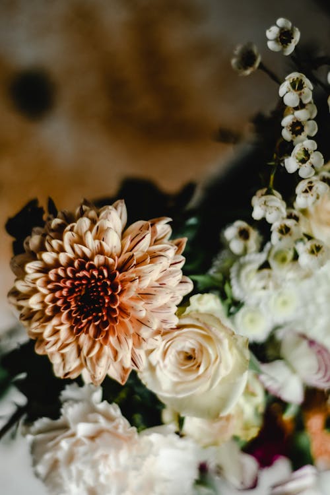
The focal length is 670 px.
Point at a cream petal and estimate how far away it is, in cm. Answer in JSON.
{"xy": [121, 211], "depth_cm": 35.6}
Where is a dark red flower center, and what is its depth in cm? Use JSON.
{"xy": [88, 297], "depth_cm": 34.8}
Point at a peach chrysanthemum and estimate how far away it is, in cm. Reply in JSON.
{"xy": [99, 290], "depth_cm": 34.6}
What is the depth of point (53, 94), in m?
0.395
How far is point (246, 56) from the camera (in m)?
0.366
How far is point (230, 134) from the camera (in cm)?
39.1
